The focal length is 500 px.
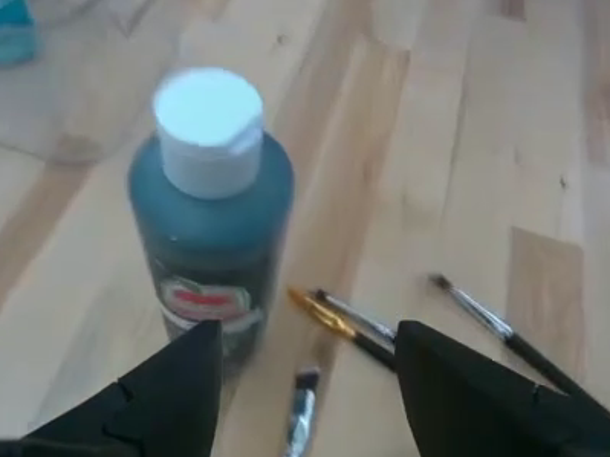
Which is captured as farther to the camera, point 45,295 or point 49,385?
point 45,295

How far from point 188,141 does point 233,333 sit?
9.8 centimetres

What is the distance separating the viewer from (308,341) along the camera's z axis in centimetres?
26.5

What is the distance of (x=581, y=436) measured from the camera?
6.1 cm

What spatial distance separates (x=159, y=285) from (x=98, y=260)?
4.75 inches

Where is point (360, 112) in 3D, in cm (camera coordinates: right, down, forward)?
(3.9, -8.4, 36.6)

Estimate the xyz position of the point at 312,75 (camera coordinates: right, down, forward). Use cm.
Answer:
(0.5, -11.5, 38.0)

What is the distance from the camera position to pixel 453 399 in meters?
0.08

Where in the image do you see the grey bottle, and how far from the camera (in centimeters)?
(211, 220), 13.9 centimeters

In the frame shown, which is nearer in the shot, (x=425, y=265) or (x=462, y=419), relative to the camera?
(x=462, y=419)

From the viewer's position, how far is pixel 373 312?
28.0 centimetres

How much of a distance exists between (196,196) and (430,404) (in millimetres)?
82

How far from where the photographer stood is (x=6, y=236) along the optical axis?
0.899 ft

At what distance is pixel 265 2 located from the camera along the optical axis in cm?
42.3

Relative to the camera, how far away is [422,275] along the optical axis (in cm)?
29.7

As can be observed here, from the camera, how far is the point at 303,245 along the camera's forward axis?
0.30 meters

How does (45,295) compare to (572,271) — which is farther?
(572,271)

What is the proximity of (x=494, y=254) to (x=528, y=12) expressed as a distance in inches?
10.66
